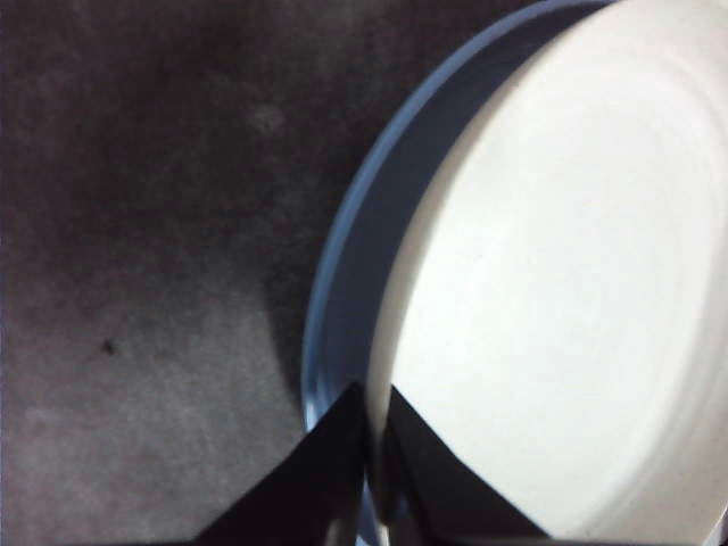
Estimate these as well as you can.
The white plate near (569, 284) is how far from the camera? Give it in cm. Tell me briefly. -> Close to 16.1 cm.
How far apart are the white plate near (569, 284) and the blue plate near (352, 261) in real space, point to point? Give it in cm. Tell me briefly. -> 7.3 cm or so.
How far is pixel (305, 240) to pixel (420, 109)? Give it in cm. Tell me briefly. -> 5.0 cm or so.
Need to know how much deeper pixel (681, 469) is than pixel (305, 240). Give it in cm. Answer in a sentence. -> I'd say 6.0 cm.
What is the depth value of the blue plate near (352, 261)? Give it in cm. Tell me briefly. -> Approximately 13.3 cm.
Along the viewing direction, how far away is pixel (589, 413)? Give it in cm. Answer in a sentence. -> Its depth is about 18.9 cm.
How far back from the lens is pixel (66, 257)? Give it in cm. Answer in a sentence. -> That's 12.0 cm.
